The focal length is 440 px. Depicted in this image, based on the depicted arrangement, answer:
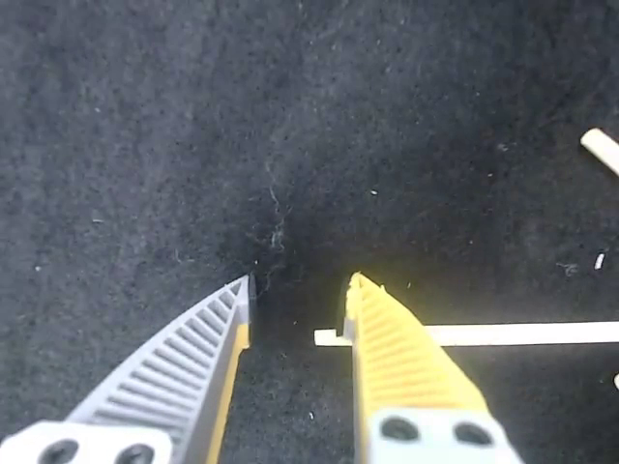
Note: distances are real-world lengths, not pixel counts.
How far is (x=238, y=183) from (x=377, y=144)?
0.101 feet

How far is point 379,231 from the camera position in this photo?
99 mm

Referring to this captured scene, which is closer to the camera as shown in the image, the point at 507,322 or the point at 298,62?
the point at 298,62

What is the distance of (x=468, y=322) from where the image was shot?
10.8cm

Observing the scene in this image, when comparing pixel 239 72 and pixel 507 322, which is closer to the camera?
pixel 239 72

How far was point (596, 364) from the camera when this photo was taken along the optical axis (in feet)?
0.375

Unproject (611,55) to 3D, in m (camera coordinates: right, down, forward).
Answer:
(0.061, -0.035, 0.088)

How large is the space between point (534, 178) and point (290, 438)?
90 millimetres

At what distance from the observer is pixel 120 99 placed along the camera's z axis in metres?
0.087

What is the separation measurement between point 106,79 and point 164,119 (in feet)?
0.042

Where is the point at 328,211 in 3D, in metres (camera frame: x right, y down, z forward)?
(0.004, -0.004, 0.096)

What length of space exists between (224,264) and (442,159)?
5.3 centimetres

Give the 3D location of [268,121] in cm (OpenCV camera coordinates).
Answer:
(-0.8, -2.2, 8.9)

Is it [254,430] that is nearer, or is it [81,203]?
[81,203]

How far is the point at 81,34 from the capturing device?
8.2 cm

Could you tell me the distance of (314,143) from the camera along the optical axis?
91mm

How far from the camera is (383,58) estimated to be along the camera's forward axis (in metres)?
0.086

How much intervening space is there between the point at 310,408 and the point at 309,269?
0.134ft

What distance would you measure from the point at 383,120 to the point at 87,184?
0.063 m

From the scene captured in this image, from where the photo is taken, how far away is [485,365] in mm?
113

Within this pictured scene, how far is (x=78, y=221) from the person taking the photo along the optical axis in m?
0.095
